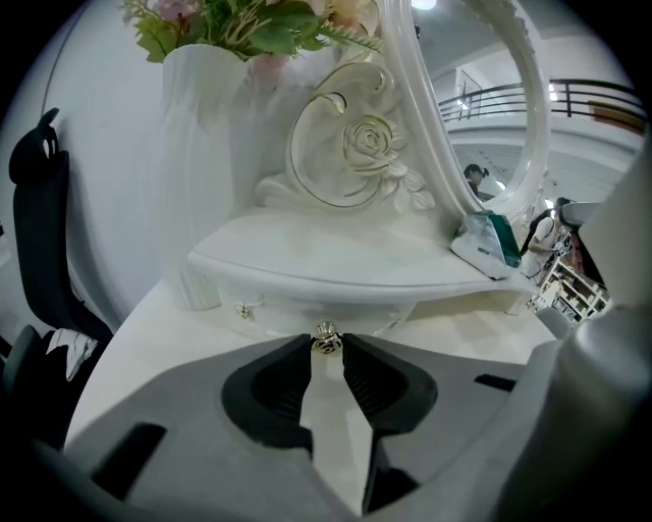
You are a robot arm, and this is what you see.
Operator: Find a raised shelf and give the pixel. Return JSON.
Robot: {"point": [336, 254]}
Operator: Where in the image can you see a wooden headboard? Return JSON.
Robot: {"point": null}
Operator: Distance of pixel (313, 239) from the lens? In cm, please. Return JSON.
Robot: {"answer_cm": 12.8}
